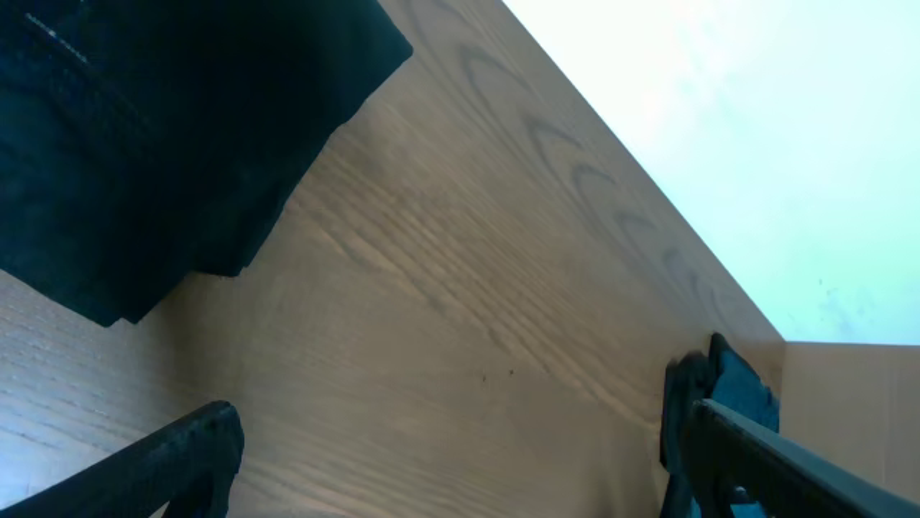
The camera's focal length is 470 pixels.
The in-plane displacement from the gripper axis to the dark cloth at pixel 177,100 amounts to 0.15 m to the left and 0.04 m up.
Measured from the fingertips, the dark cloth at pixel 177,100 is 0.24 m away.
